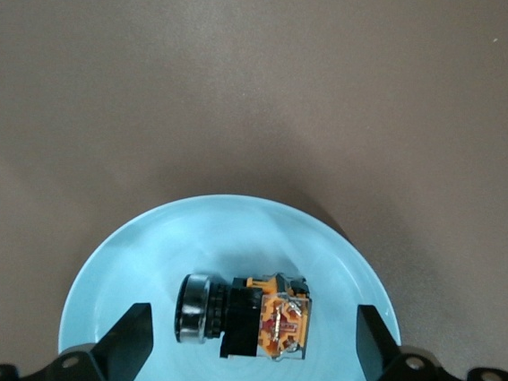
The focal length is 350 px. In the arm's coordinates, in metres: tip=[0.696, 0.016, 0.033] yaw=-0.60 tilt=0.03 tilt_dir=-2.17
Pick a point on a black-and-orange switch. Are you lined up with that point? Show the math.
Black-and-orange switch: at (256, 321)
Where the gripper would land: (255, 315)
Gap right in the picture ≈ 0.001 m
Gap up in the picture ≈ -0.003 m
Picture right, in the arm's axes = (cos(yaw), sin(yaw)) = (cos(-0.60), sin(-0.60)) = (0.825, -0.565)
Picture up, in the arm's axes = (-sin(yaw), cos(yaw)) = (0.565, 0.825)
Move = gap right × picture right + gap up × picture up = 0.001 × (0.825, -0.565) + (-0.003) × (0.565, 0.825) = (-0.001, -0.003) m
Target = tip + move = (0.696, 0.016) + (-0.001, -0.003) = (0.695, 0.013) m
Length of the move = √((-0.001)² + (-0.003)²) = 0.003 m
Lined up (within 0.02 m)? 0.003 < 0.02, so yes
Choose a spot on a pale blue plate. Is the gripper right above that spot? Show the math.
Pale blue plate: at (167, 243)
Where the gripper would land: (255, 315)
Gap right in the picture ≈ -0.049 m
Gap up in the picture ≈ 0.032 m
Picture right, in the arm's axes = (cos(yaw), sin(yaw)) = (cos(-0.60), sin(-0.60)) = (0.825, -0.565)
Picture up, in the arm's axes = (-sin(yaw), cos(yaw)) = (0.565, 0.825)
Move = gap right × picture right + gap up × picture up = -0.049 × (0.825, -0.565) + 0.032 × (0.565, 0.825) = (-0.022, 0.054) m
Target = tip + move = (0.696, 0.016) + (-0.022, 0.054) = (0.674, 0.070) m
Length of the move = √((-0.022)² + 0.054²) = 0.058 m
Lined up (within 0.02 m)? 0.058 ≥ 0.02, so no
